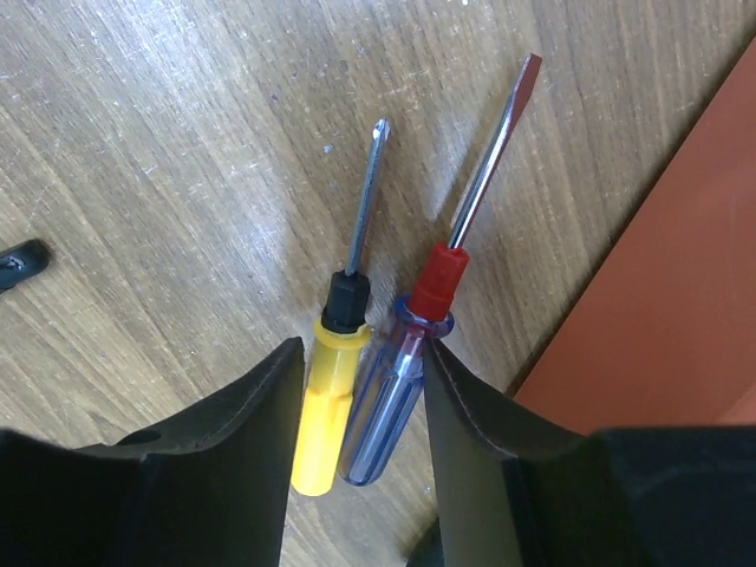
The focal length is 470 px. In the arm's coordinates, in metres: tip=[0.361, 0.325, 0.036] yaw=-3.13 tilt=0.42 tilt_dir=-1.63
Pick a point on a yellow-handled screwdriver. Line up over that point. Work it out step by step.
Yellow-handled screwdriver: pixel (343, 333)
Where the gripper would land: (362, 339)
Offset right in the image ≈ -0.006 m
Offset up in the image ≈ 0.002 m
Image right, in the arm's axes = (cos(yaw), sin(yaw)) = (cos(-3.13), sin(-3.13)) = (-1.000, -0.012)
Image up, in the arm's axes = (-sin(yaw), cos(yaw)) = (0.012, -1.000)
Move = offset right · image right + offset up · image up = -0.006 · (-1.000, -0.012) + 0.002 · (0.012, -1.000) = (0.006, -0.002) m
Target = tip + move = (0.361, 0.325) + (0.006, -0.002) = (0.367, 0.323) m
Length of the move = √(0.006² + (-0.002)²) = 0.006 m
Lined up to begin with (within 0.02 m)? 0.006 < 0.02, so yes
